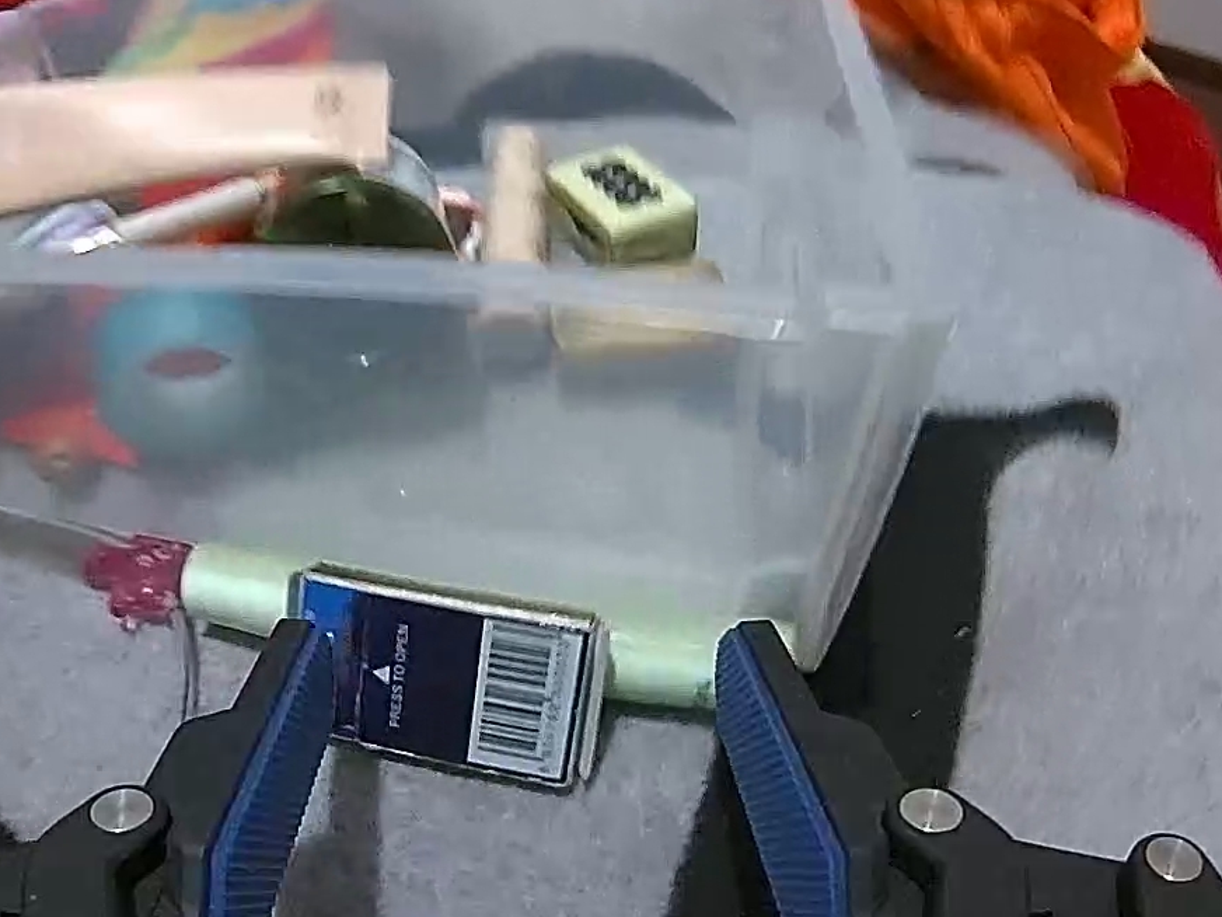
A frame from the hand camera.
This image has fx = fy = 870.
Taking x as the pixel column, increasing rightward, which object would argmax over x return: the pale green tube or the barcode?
the barcode
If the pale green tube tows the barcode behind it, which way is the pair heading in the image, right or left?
left
